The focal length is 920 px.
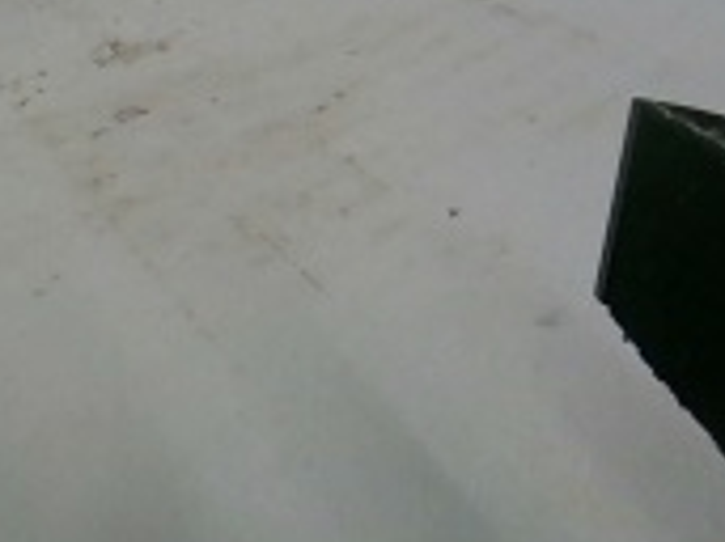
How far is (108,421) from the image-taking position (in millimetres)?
154

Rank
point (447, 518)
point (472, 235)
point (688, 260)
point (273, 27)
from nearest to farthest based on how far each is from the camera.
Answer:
point (688, 260) < point (447, 518) < point (472, 235) < point (273, 27)

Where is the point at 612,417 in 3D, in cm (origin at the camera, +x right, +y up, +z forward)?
(3.7, -2.2, 15.5)

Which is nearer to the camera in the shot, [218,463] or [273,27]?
[218,463]

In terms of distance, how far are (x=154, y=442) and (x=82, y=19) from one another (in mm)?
153

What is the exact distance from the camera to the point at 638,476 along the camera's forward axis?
0.147 m

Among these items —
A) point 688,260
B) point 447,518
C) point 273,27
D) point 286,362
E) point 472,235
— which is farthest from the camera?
point 273,27

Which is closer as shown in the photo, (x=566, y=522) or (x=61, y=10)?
(x=566, y=522)

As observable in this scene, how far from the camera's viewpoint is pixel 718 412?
0.098m

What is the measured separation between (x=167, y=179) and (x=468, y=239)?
6.6 cm

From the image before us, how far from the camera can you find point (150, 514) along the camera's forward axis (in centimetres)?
14.2

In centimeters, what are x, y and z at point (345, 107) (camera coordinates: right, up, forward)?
(-0.5, 3.8, 21.7)

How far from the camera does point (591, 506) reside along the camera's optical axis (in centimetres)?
14.4

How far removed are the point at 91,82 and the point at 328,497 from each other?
136 millimetres

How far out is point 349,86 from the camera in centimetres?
22.4

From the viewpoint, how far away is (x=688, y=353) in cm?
10.2

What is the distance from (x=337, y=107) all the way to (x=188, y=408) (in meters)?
0.090

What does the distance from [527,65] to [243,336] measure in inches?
4.08

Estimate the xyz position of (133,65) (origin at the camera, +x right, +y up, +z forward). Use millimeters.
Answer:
(-60, 54, 235)

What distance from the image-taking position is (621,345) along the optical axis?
165 millimetres

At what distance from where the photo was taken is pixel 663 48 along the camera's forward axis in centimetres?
22.9
